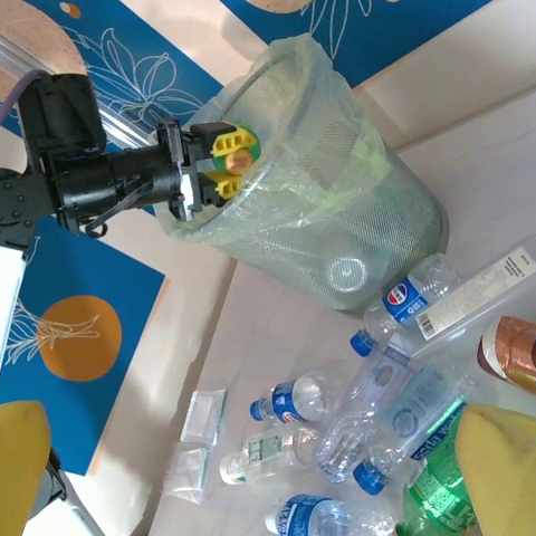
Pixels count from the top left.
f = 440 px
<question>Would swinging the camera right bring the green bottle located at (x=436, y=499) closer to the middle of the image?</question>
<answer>yes</answer>
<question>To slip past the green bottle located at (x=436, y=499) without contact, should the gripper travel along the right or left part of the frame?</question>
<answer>left</answer>
